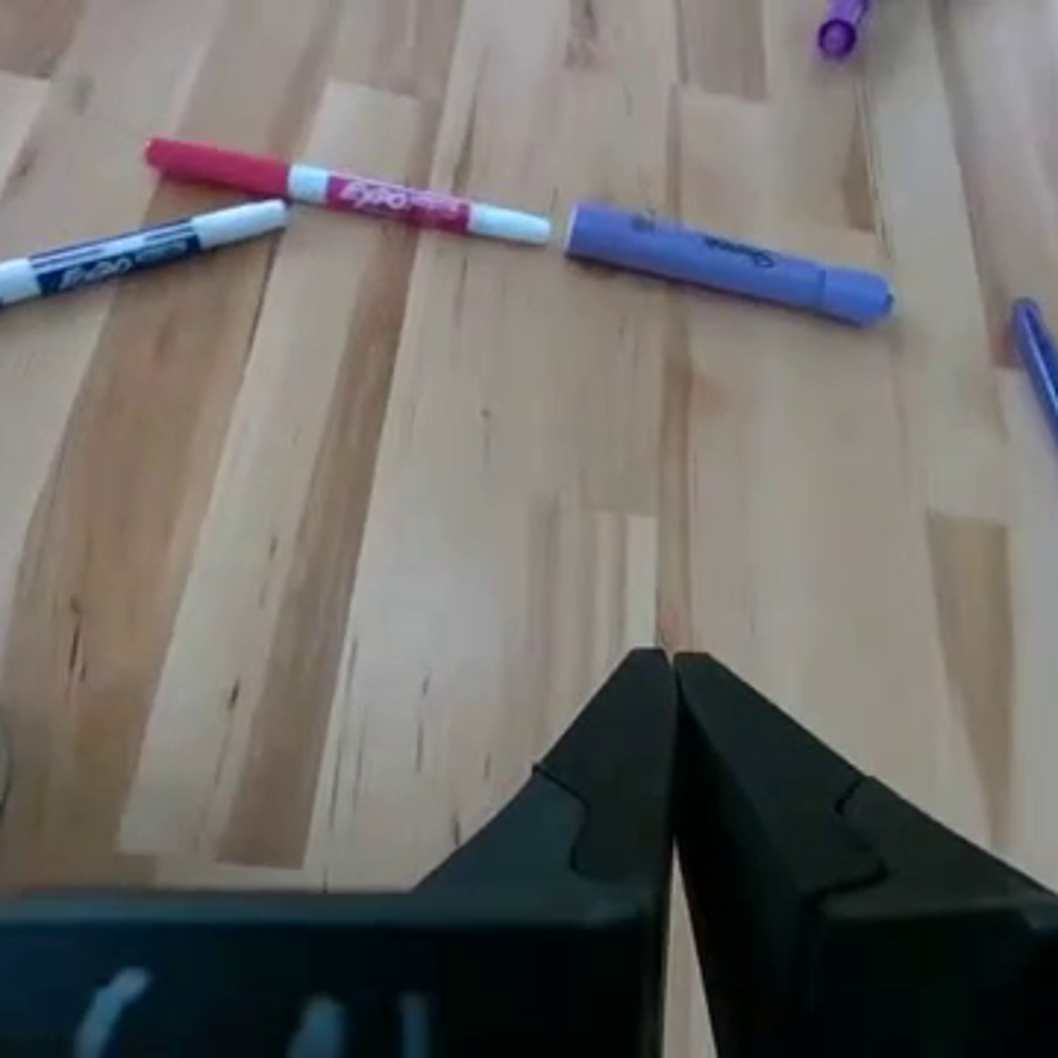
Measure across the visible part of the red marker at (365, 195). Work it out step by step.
Physical span ~ 13.4 cm
Edges: (149, 154), (547, 230)
Span in pixels = sqrt((547 - 149)**2 + (230 - 154)**2) = 405 px
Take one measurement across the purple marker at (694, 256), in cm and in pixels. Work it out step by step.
Physical span ~ 12.0 cm
Edges: (572, 227), (892, 304)
Span in pixels = sqrt((892 - 572)**2 + (304 - 227)**2) = 329 px
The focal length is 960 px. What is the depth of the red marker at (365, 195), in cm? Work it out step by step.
Depth = focal length * physical span / span in pixels = 960 * 13.4 / 405 = 31.8 cm
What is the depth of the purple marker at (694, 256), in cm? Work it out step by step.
Depth = focal length * physical span / span in pixels = 960 * 12.0 / 329 = 35.0 cm
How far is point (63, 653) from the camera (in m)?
0.243
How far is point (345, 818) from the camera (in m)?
0.240
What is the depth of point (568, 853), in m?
0.062
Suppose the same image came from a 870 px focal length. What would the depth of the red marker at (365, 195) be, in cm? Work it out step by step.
Depth = focal length * physical span / span in pixels = 870 * 13.4 / 405 = 28.8 cm
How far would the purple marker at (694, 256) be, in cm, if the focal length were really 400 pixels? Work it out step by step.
Depth = focal length * physical span / span in pixels = 400 * 12.0 / 329 = 14.6 cm
